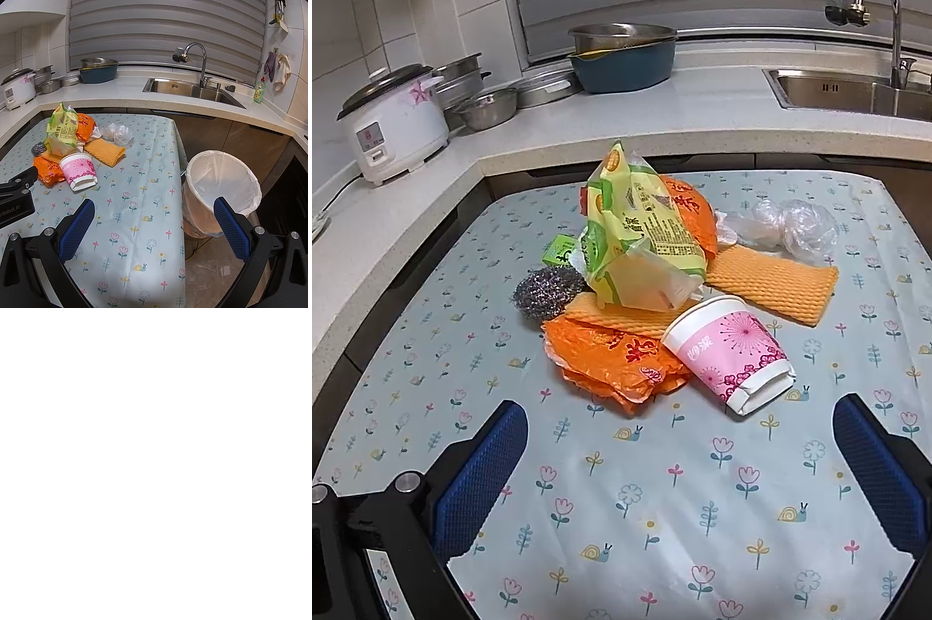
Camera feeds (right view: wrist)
Operator: how far apart the flowered tablecloth near [706, 536] and the blue basin near [623, 62]
I need it in m.
Robot: That's roughly 0.881 meters.
Operator: How far off is the steel scrubber near [547, 293] from whoever took this picture (m)?
Robot: Estimated at 0.349 meters.
Operator: Let's figure out how wide the pink paper cup near [728, 355] is. I need it in m.
Robot: It's about 0.098 meters across.
Operator: So how far is the rice cooker near [392, 126] from the sink near [879, 96] (m)?
Robot: Somewhere around 1.212 meters.
Operator: Estimate the distance between the camera and the pink paper cup near [728, 355]. I need it in m.
Robot: 0.279 meters, roughly.
Operator: Estimate depth: the sink near [879, 96]. I need it in m.
Robot: About 0.856 meters from the camera.
